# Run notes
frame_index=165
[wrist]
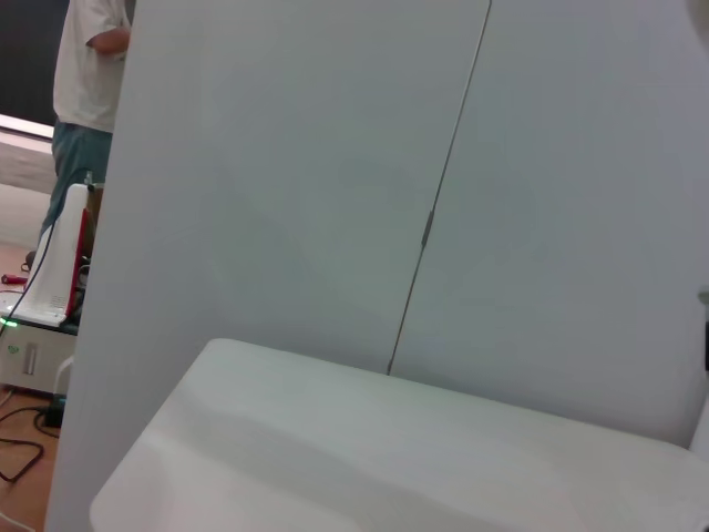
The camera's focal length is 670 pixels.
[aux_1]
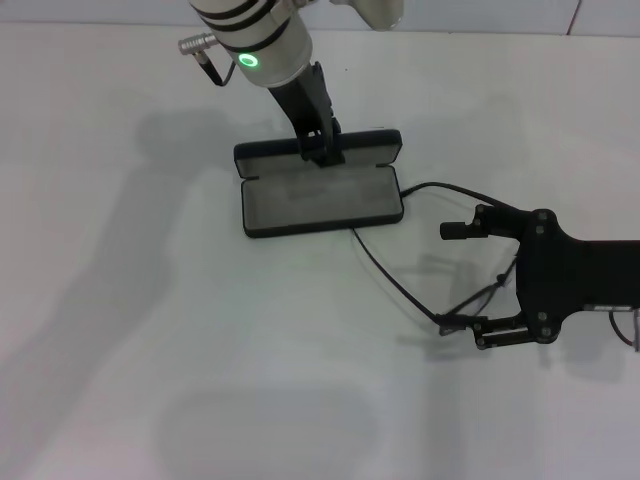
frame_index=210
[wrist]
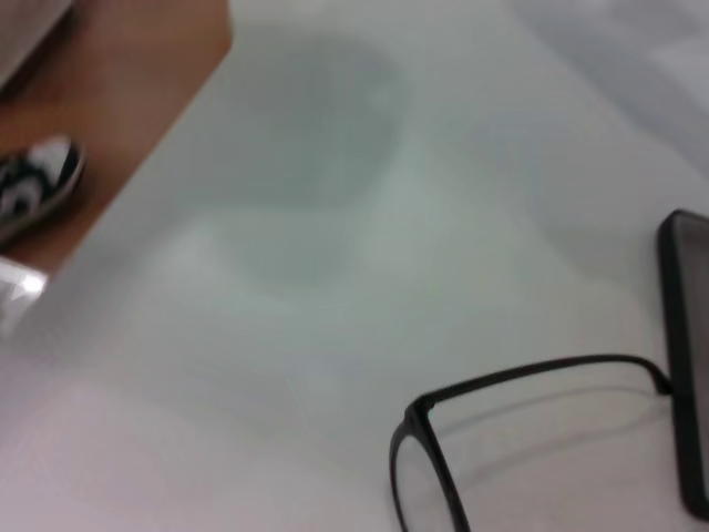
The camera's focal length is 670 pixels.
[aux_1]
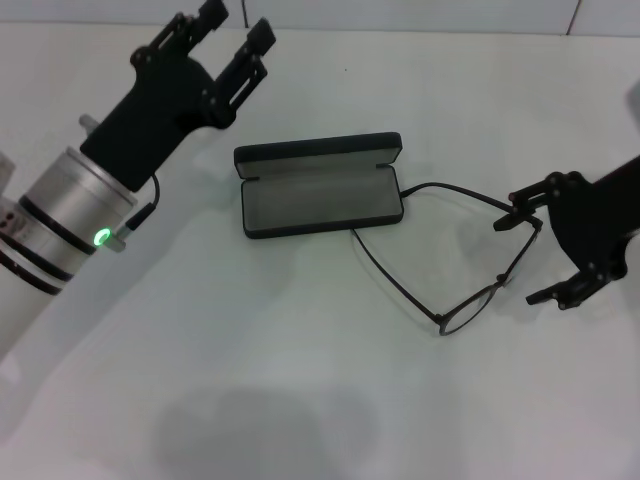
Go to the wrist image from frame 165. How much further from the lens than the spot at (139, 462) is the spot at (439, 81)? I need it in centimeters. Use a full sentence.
Along the viewing axis, the spot at (439, 81) lies beyond the spot at (139, 462) by 25.4 centimetres.
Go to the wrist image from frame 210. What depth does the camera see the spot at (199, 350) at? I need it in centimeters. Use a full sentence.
The picture puts the spot at (199, 350) at a depth of 28.7 centimetres.
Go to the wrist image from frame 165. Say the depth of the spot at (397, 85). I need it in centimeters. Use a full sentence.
The distance from the camera to the spot at (397, 85) is 74.0 centimetres.
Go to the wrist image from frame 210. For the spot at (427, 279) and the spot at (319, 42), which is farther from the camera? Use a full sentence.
Of the spot at (427, 279) and the spot at (319, 42), the one sitting further away is the spot at (319, 42).
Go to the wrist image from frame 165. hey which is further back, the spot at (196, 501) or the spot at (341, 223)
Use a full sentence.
Between the spot at (196, 501) and the spot at (341, 223), the greater distance from the camera belongs to the spot at (341, 223).
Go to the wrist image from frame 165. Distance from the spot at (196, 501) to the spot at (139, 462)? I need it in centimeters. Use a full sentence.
The distance of the spot at (139, 462) from the spot at (196, 501) is about 5.7 centimetres.
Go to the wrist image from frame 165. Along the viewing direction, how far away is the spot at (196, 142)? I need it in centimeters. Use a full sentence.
The range from the camera to the spot at (196, 142) is 77.0 centimetres.
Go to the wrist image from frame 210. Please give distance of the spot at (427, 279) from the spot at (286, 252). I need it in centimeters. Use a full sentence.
From the spot at (427, 279) to the spot at (286, 252) it is 7.1 centimetres.
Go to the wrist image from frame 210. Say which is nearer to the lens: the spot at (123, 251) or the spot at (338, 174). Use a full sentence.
Between the spot at (123, 251) and the spot at (338, 174), the one closer to the camera is the spot at (123, 251).
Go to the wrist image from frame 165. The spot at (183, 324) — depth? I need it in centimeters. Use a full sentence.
Measured from the camera, the spot at (183, 324) is 81.9 centimetres away.
